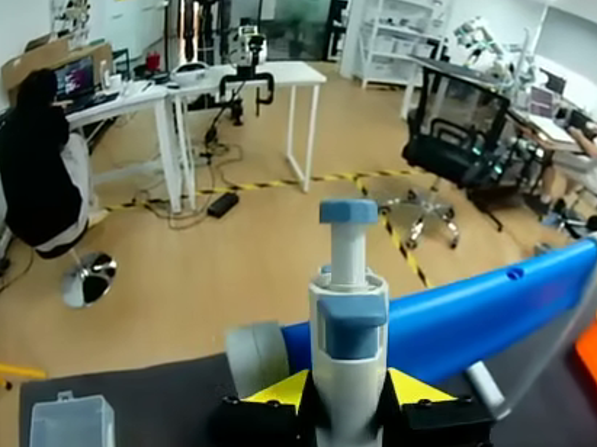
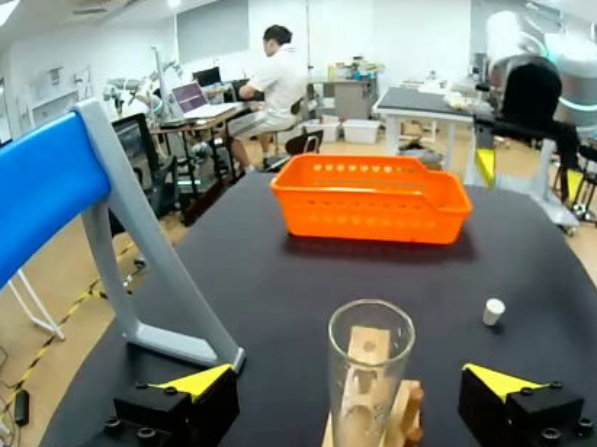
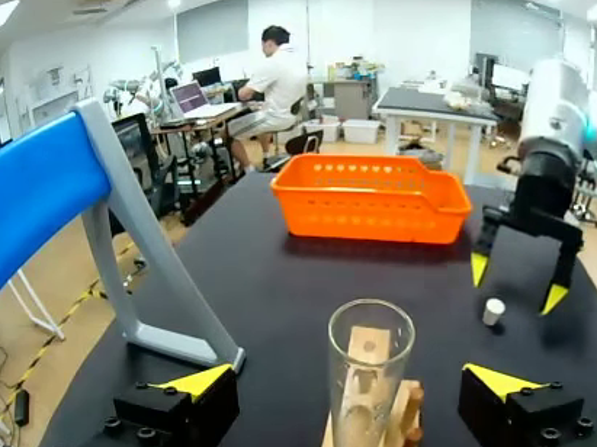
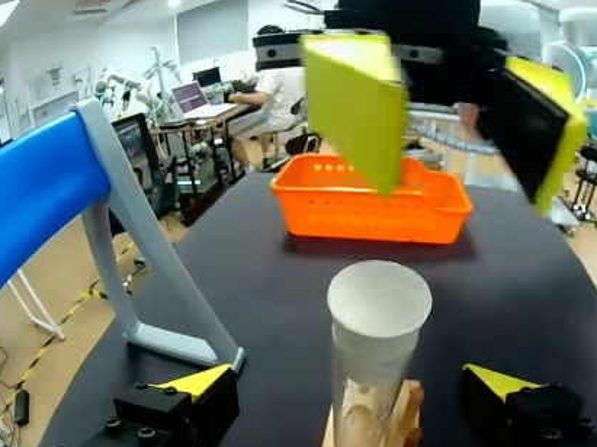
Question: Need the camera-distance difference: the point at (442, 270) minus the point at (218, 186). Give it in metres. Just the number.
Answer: -2.20

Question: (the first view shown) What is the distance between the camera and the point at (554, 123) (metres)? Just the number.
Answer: 1.61

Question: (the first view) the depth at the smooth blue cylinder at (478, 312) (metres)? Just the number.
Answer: 0.13

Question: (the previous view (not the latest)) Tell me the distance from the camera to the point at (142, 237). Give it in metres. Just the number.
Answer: 0.22

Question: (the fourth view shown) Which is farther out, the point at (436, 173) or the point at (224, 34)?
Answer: point at (224, 34)

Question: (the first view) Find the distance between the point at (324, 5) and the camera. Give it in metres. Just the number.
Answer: 4.49

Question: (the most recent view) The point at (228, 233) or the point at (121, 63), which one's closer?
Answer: point at (228, 233)

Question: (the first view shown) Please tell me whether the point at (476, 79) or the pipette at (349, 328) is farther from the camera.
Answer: point at (476, 79)

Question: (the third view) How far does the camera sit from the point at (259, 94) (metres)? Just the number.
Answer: 2.25

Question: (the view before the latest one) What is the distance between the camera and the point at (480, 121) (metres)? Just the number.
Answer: 1.41

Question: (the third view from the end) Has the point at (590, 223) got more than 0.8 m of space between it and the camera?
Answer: yep

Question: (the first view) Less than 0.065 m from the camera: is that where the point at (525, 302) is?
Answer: nope

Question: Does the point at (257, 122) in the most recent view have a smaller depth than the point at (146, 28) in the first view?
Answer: yep

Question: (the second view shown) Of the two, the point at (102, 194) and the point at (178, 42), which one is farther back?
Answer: point at (178, 42)

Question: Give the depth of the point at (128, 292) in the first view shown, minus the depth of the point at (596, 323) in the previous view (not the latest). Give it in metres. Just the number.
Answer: 1.09

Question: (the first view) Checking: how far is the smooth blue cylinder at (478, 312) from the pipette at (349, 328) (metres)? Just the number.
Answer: 0.09

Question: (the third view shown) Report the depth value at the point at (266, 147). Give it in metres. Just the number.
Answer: 2.82

